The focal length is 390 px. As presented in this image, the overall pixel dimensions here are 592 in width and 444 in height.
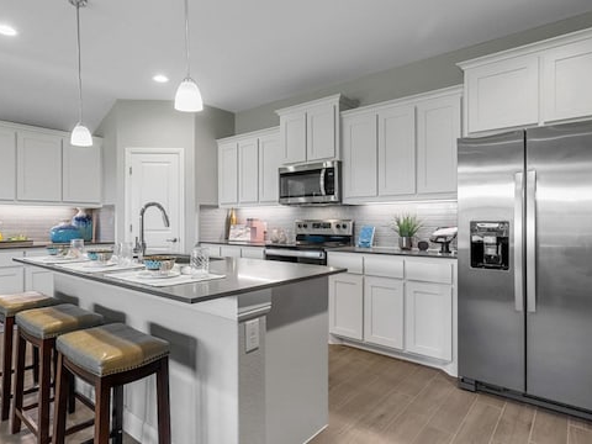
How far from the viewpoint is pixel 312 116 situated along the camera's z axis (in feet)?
13.8

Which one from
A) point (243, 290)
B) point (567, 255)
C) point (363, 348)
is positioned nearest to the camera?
point (243, 290)

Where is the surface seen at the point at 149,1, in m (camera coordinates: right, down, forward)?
(-1.08, -1.62, 2.81)

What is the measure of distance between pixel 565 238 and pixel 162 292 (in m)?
2.43

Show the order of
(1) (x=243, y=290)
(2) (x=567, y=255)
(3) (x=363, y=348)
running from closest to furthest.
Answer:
(1) (x=243, y=290) < (2) (x=567, y=255) < (3) (x=363, y=348)

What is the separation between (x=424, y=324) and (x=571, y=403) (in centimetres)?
102

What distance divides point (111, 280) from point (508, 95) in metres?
2.92

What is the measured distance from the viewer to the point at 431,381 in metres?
3.06

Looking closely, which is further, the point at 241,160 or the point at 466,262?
the point at 241,160

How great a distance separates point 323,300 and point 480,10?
2.50 meters

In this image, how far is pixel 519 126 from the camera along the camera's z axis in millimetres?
2908

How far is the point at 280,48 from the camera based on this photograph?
11.9 feet

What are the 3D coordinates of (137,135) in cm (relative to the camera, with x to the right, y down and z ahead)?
(-202, -110, 483)

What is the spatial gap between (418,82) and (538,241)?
201 centimetres

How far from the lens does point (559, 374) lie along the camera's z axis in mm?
2555

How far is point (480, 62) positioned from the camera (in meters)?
3.03

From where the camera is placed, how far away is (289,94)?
4837 mm

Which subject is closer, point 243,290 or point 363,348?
point 243,290

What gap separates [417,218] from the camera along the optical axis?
3896 mm

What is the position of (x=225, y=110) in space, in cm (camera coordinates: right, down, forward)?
(-100, -156, 542)

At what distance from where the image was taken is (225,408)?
1701 millimetres

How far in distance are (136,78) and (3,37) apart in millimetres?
1236

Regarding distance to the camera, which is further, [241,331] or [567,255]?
[567,255]
